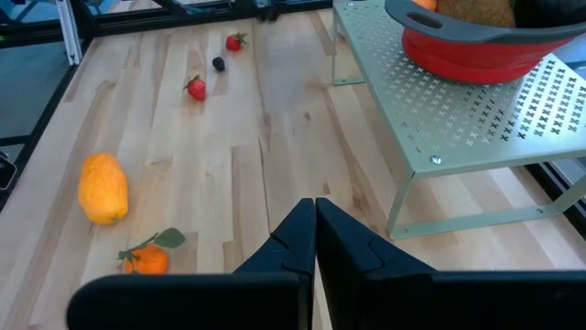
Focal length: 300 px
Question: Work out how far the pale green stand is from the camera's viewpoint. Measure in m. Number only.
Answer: 0.276

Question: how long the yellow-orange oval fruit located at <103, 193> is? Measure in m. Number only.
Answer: 0.095

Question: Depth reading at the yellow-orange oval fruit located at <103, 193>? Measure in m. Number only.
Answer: 0.365

